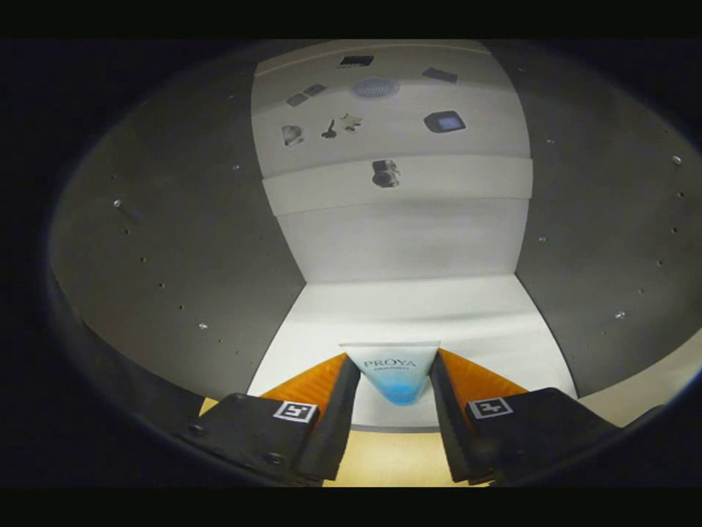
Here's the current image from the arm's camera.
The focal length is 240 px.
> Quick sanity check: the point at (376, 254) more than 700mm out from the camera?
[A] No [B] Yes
[A] No
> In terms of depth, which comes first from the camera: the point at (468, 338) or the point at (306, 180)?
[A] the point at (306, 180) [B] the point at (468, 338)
[B] the point at (468, 338)
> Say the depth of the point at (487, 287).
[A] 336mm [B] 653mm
[A] 336mm
